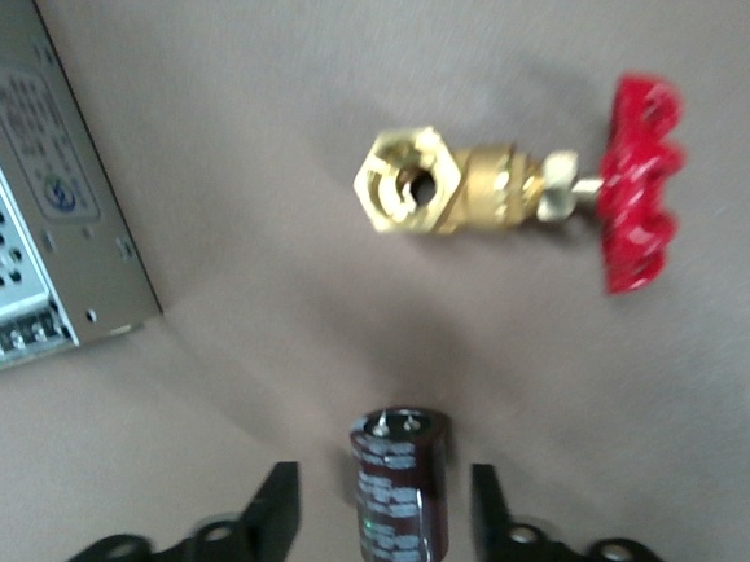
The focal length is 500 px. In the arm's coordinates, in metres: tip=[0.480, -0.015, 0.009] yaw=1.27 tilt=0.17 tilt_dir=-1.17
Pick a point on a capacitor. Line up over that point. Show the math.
Capacitor: pixel (400, 508)
Going straight down, the gripper lands at: (383, 505)
Offset right in the image: about 0.008 m
Offset up in the image: about 0.010 m
Image right, in the arm's axes = (cos(yaw), sin(yaw)) = (cos(1.27), sin(1.27)) = (0.296, 0.955)
Image up, in the arm's axes = (-sin(yaw), cos(yaw)) = (-0.955, 0.296)
Move = offset right * image right + offset up * image up = 0.008 * (0.296, 0.955) + 0.010 * (-0.955, 0.296) = (-0.007, 0.011) m
Goal = tip + move = (0.480, -0.015) + (-0.007, 0.011) = (0.473, -0.004) m
Length of the move = sqrt((-0.007)^2 + 0.011^2) = 0.013 m
Lined up to begin with (within 0.02 m)? 0.013 < 0.02, so yes
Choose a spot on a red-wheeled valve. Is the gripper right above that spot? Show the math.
Red-wheeled valve: pixel (514, 194)
Going straight down, the gripper lands at: (383, 505)
Offset right in the image: about 0.040 m
Offset up in the image: about 0.098 m
Image right, in the arm's axes = (cos(yaw), sin(yaw)) = (cos(1.27), sin(1.27)) = (0.296, 0.955)
Image up, in the arm's axes = (-sin(yaw), cos(yaw)) = (-0.955, 0.296)
Move = offset right * image right + offset up * image up = 0.040 * (0.296, 0.955) + 0.098 * (-0.955, 0.296) = (-0.082, 0.067) m
Goal = tip + move = (0.480, -0.015) + (-0.082, 0.067) = (0.398, 0.052) m
Length of the move = sqrt((-0.082)^2 + 0.067^2) = 0.106 m
Lined up (within 0.02 m)? 0.106 >= 0.02, so no
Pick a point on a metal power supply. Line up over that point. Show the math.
Metal power supply: pixel (49, 194)
Going straight down, the gripper lands at: (383, 505)
Offset right in the image: about -0.093 m
Offset up in the image: about 0.102 m
Image right, in the arm's axes = (cos(yaw), sin(yaw)) = (cos(1.27), sin(1.27)) = (0.296, 0.955)
Image up, in the arm's axes = (-sin(yaw), cos(yaw)) = (-0.955, 0.296)
Move = offset right * image right + offset up * image up = -0.093 * (0.296, 0.955) + 0.102 * (-0.955, 0.296) = (-0.125, -0.059) m
Goal = tip + move = (0.480, -0.015) + (-0.125, -0.059) = (0.355, -0.074) m
Length of the move = sqrt((-0.125)^2 + (-0.059)^2) = 0.138 m
Lined up to begin with (within 0.02 m)? 0.138 >= 0.02, so no
